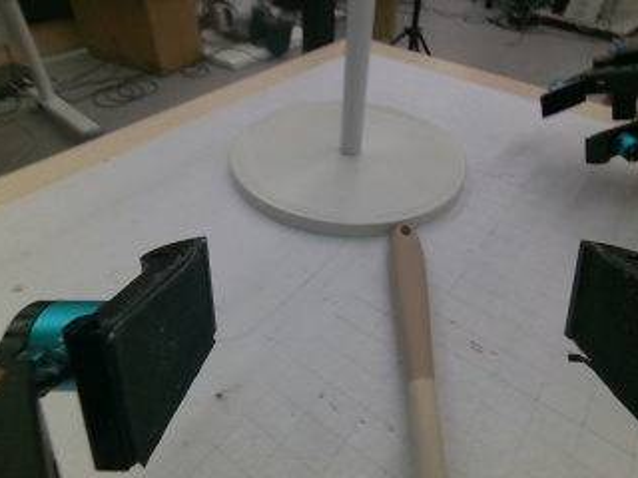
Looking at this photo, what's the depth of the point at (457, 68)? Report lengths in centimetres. 62.4 centimetres.
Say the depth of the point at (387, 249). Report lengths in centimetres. 31.1 centimetres.
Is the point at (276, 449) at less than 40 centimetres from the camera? Yep.
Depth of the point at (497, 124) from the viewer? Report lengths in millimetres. 464 millimetres.
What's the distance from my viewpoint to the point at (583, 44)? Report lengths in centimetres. 280.5 centimetres.
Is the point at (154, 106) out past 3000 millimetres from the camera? Nope.
